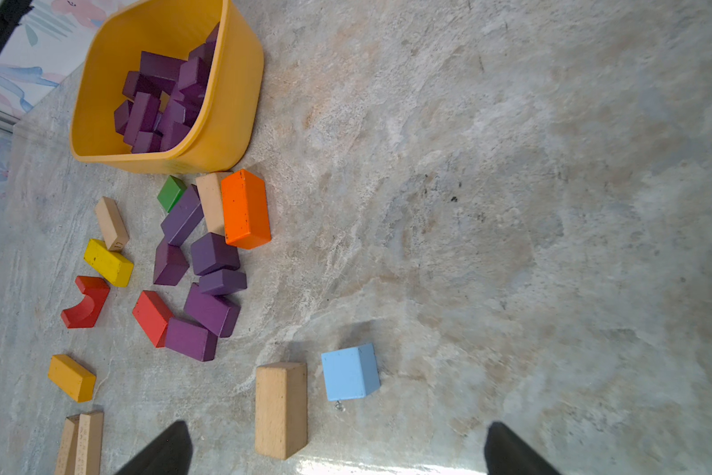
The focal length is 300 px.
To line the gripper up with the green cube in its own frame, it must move 0.005 meters up.
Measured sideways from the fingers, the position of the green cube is 0.208 meters to the left.
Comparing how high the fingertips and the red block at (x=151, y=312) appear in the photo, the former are lower.
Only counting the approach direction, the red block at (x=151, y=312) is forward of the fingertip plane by 0.230 meters.
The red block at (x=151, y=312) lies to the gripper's left.
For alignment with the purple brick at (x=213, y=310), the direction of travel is left.
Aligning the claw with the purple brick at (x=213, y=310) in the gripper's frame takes 0.137 meters to the left and 0.088 meters down.
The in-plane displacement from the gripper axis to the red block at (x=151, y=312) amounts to 0.229 meters to the left and 0.115 meters down.
